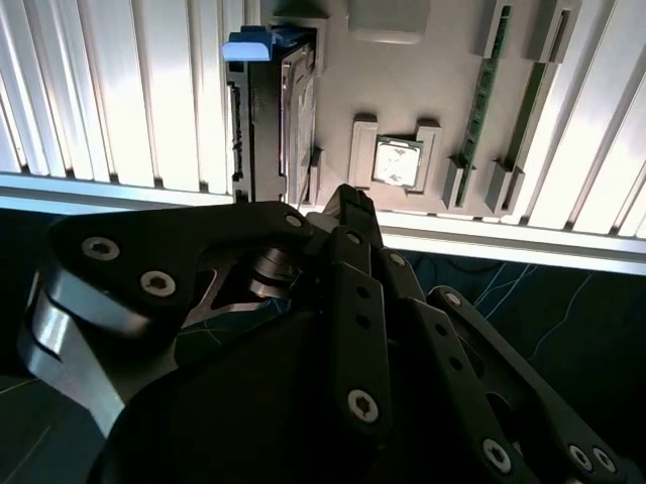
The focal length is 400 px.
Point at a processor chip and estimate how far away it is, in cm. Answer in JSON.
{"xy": [398, 156], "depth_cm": 30.4}
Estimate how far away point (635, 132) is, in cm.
30.1
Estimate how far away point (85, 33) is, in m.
0.287
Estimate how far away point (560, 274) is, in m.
1.347
